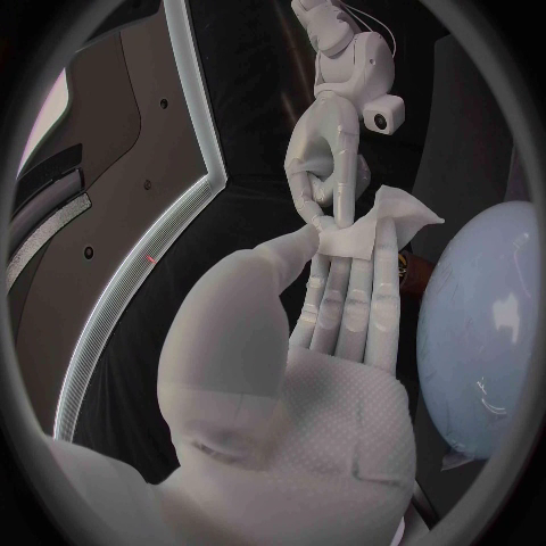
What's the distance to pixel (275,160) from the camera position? Approx. 119 cm.
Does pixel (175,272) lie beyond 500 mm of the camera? Yes.
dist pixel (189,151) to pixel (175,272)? Approx. 86 cm.
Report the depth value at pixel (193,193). Approx. 127 cm.
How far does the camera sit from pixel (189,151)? Approx. 108 cm.
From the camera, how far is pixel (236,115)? Approx. 105 cm.
